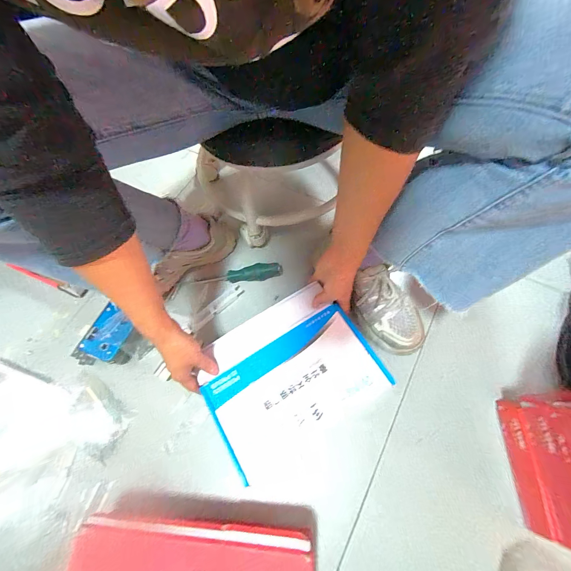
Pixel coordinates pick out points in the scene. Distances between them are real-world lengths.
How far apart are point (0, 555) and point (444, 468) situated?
630mm

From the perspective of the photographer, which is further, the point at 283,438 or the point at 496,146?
the point at 283,438

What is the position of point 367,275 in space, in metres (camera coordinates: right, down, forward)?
(0.127, -0.015, 0.457)

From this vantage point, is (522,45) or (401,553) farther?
(401,553)

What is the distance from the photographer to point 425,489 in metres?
0.416

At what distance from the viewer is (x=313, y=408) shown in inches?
16.64

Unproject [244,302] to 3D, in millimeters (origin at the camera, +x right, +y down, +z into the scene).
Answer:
(-79, 33, 562)

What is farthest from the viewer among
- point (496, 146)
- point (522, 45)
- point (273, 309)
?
point (273, 309)

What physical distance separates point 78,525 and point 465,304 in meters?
0.621

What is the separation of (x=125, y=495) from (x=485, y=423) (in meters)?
0.546

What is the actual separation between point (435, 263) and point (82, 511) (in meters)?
0.608

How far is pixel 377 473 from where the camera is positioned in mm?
429

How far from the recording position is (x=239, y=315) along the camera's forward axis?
0.554 meters

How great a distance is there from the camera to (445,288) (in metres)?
0.387

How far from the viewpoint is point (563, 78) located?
20.0cm

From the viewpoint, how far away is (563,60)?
20.0 cm

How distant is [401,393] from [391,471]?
113 mm

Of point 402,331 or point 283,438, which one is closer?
point 283,438

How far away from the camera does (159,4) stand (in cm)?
14.0

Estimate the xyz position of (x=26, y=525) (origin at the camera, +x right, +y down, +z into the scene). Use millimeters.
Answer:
(-373, 345, 422)

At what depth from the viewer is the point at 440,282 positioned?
0.388 meters

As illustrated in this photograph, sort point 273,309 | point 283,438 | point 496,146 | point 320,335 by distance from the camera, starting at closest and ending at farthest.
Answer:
point 496,146, point 283,438, point 320,335, point 273,309

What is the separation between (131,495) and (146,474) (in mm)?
29
